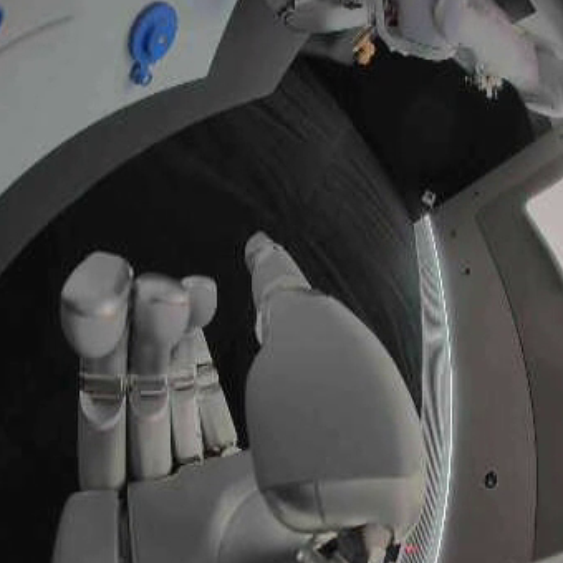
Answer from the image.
(1) Hey, which is nearer the camera, the point at (408, 156) or the point at (283, 156)?
Solution: The point at (283, 156).
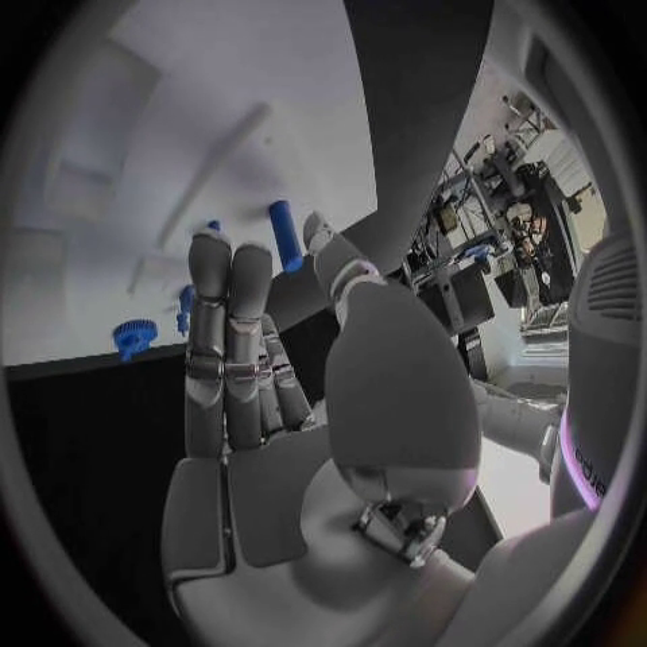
(2) Hey, which is nearer the camera, the point at (396, 183) or the point at (310, 174)?
Solution: The point at (310, 174).
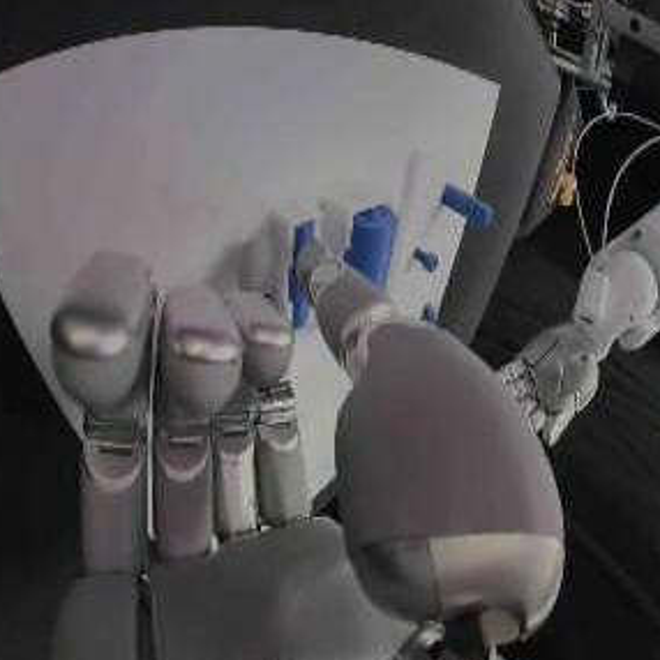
(3) Hey, which is nearer the camera, the point at (557, 146) or the point at (181, 167)?
Solution: The point at (181, 167).
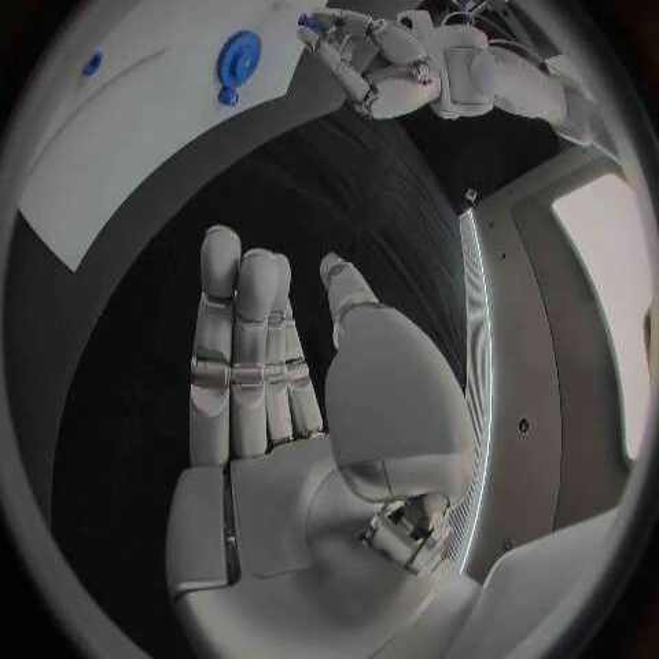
(4) Hey, which is nearer the camera, the point at (335, 180) or the point at (453, 254)?
Solution: The point at (335, 180).
